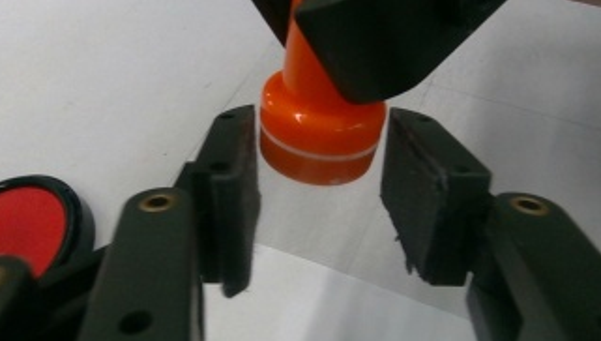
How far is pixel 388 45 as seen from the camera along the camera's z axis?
0.204 ft

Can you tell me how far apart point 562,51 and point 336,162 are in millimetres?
189

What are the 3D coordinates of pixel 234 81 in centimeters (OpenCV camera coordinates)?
(-3.6, -4.8, 22.3)

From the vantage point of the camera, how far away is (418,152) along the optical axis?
0.277ft

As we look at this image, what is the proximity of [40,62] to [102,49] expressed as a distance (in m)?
0.040

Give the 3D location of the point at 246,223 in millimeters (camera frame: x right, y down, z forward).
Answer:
(-10, 10, 78)

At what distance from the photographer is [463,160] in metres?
0.080

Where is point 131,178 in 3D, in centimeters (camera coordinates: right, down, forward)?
(-8.1, 0.4, 19.3)

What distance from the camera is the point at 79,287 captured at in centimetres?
6.6

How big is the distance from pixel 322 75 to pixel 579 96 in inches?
6.92

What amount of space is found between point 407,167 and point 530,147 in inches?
4.79

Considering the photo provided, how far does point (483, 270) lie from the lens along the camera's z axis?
0.074 m

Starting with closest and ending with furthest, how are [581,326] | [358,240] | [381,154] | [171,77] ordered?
[581,326] → [358,240] → [381,154] → [171,77]

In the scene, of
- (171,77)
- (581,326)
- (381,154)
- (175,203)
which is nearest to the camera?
(581,326)

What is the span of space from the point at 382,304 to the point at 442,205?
0.085m

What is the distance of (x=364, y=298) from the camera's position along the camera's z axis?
0.151 m

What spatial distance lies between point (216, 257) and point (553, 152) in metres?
0.164

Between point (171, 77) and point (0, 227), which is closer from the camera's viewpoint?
point (0, 227)

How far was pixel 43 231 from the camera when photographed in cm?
16.7

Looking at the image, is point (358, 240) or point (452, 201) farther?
point (358, 240)

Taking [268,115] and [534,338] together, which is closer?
[534,338]

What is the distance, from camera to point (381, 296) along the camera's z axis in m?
0.151

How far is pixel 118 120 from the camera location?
215 millimetres
